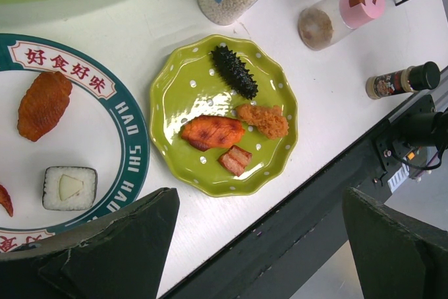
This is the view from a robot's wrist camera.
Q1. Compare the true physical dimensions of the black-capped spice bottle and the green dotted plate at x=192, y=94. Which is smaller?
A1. the black-capped spice bottle

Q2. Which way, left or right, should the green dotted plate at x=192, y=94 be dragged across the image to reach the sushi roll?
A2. left

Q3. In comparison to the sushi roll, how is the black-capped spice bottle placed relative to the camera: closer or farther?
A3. farther

